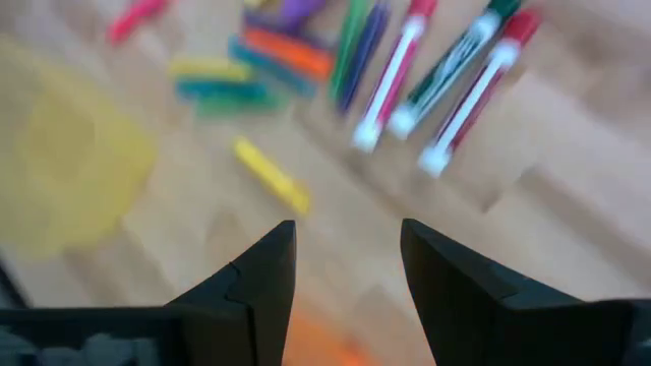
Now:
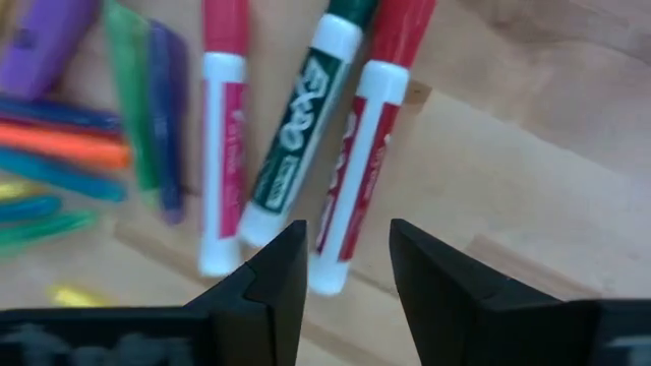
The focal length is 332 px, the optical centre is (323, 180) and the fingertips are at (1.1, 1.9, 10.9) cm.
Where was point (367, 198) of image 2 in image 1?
[474, 119]
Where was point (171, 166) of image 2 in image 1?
[356, 79]
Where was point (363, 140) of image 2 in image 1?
[481, 84]
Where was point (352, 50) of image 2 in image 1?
[492, 33]
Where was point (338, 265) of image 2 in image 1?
[446, 152]
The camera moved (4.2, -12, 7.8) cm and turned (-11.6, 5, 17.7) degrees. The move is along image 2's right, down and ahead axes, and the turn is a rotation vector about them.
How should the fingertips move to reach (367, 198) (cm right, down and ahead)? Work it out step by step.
Match in image 1: (474, 119)
Lens distortion: small
Without the rotation = (474, 119) rotated by (11.6, -5, -17.7) degrees = (413, 9)
Parallax in y = 9 − 198 = -189 px
Pixels from centre = 9 − 180 = -171 px
Depth = (focal length × move down − pixels from centre × move ahead) ÷ parallax = (332 × (-12) − (-171) × 7.8) ÷ (-189) = (-3984 − (-1333.8)) ÷ (-189) = -2650.2 ÷ (-189) = 14.0 cm
Right of the camera = (x − centre x) × depth ÷ focal length = (367 − 323) × 14.0 ÷ 332 = 1.9 cm
Down from the camera = (y − centre y) × depth ÷ focal length = (198 − 180) × 14.0 ÷ 332 = 0.8 cm
From the fingertips = (right, down, depth) − fingertips = (1.9, 0.8, 14.0) − (1.1, 1.9, 10.9) = (0.8, -1.1, 3.1) cm
If I closed now, would that point be between the fingertips? no
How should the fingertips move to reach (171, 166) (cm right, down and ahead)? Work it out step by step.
Match in image 1: (356, 79)
Lens distortion: small
Without the rotation = (356, 79) rotated by (11.6, -5, -17.7) degrees = (283, -1)
Parallax in y = -1 − 166 = -167 px
Pixels from centre = -1 − 180 = -181 px
Depth = (focal length × move down − pixels from centre × move ahead) ÷ parallax = (332 × (-12) − (-181) × 7.8) ÷ (-167) = (-3984 − (-1411.8)) ÷ (-167) = -2572.2 ÷ (-167) = 15.4 cm
Right of the camera = (x − centre x) × depth ÷ focal length = (171 − 323) × 15.4 ÷ 332 = -7.1 cm
Down from the camera = (y − centre y) × depth ÷ focal length = (166 − 180) × 15.4 ÷ 332 = -0.6 cm
From the fingertips = (right, down, depth) − fingertips = (-7.1, -0.6, 15.4) − (1.1, 1.9, 10.9) = (-8.2, -2.5, 4.5) cm
If I closed now, would that point be between the fingertips? no
